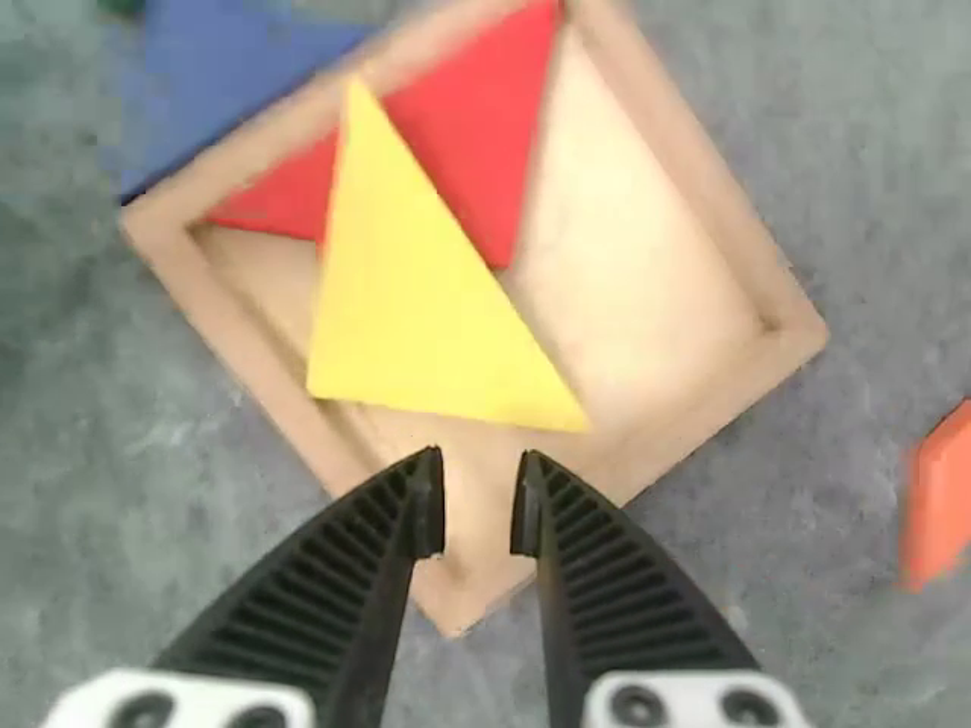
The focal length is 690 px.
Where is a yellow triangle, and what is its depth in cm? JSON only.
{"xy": [419, 332], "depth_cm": 16.5}
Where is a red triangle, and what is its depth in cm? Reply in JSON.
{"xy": [466, 114], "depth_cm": 16.4}
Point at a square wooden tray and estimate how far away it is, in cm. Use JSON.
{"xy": [648, 279], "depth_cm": 17.8}
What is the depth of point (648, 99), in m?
0.17
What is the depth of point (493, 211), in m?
0.17
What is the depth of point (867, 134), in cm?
18.8
